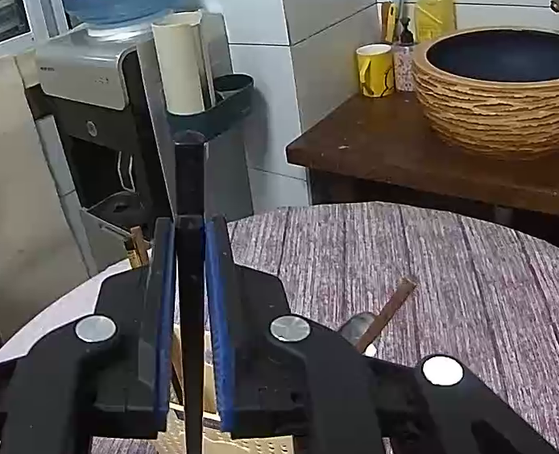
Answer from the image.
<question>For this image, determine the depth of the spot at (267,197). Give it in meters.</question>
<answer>roughly 1.171 metres</answer>
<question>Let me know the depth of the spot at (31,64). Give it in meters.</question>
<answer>roughly 0.960 metres</answer>
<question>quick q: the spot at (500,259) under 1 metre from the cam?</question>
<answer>yes</answer>
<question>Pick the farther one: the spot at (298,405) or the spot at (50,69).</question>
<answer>the spot at (50,69)</answer>
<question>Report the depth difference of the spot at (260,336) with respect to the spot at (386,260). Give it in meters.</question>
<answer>roughly -0.552 metres</answer>
